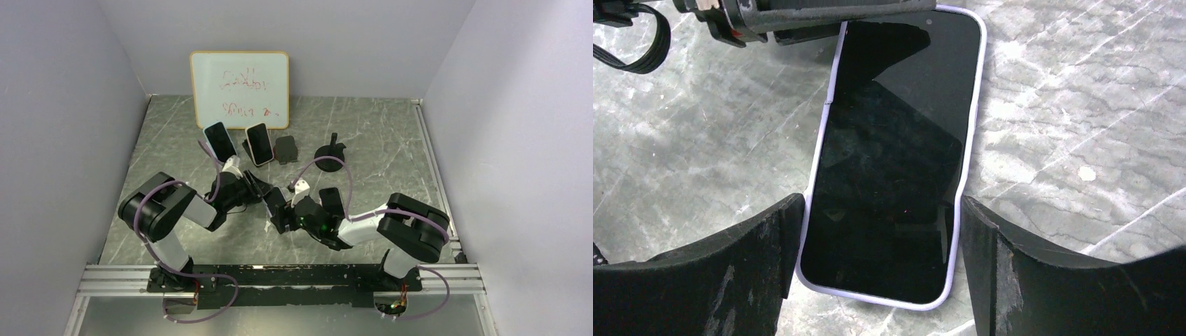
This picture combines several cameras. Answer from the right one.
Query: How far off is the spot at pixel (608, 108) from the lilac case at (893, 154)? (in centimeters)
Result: Looks like 25.2 cm.
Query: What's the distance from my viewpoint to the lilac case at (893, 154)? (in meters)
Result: 0.156 m or so.
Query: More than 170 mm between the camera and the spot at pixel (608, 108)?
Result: Yes
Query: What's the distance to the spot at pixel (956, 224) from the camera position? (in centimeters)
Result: I'd estimate 14.7 cm.
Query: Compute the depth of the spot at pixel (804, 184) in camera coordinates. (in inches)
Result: Roughly 7.2 in.
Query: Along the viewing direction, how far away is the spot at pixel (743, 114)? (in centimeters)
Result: 20.3 cm.
